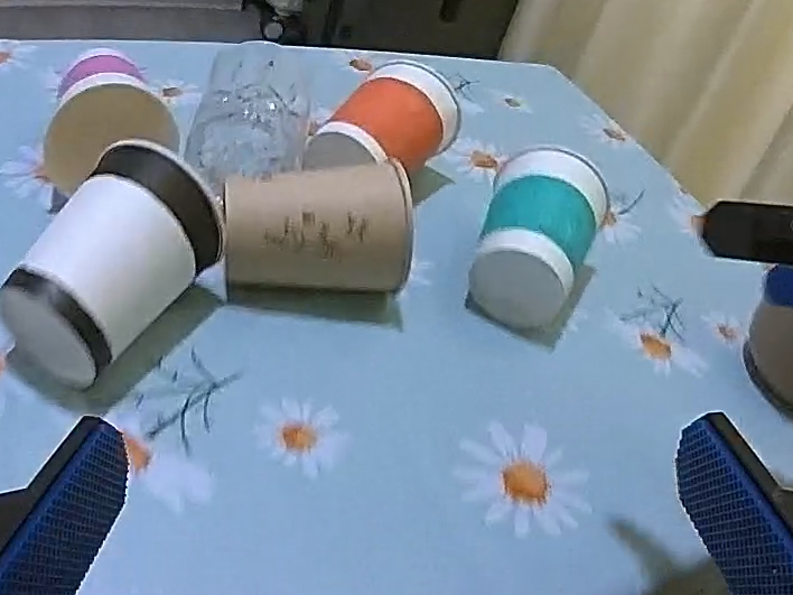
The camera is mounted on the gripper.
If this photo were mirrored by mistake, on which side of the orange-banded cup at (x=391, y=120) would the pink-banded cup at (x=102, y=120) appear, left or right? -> right
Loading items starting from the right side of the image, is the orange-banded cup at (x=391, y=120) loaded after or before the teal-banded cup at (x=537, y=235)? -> after
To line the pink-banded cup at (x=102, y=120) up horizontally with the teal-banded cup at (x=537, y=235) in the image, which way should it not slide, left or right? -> left
